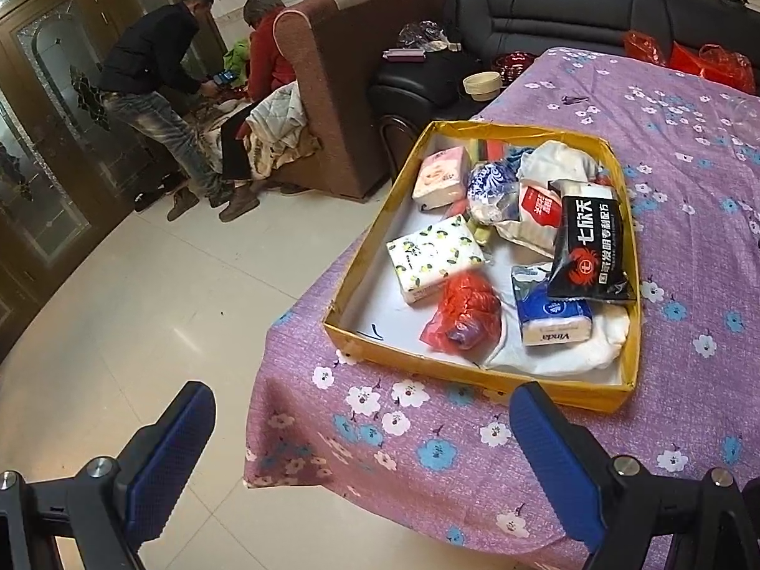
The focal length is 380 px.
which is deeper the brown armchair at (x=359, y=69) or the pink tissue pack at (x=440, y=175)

brown armchair

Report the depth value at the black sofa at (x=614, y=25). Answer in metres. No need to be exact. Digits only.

1.03

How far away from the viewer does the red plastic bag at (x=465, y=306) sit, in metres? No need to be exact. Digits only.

0.28

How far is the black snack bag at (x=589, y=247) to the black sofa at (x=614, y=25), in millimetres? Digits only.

1502

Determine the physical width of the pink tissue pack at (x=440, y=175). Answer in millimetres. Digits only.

60

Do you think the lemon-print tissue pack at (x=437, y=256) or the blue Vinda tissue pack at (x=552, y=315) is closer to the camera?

blue Vinda tissue pack

